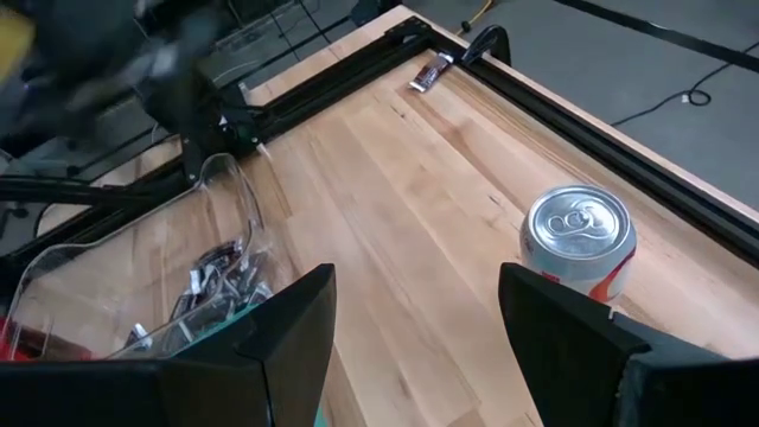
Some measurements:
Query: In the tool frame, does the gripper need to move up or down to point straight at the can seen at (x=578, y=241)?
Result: down
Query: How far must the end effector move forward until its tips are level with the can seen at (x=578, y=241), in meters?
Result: 0.102
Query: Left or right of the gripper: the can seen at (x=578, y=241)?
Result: right
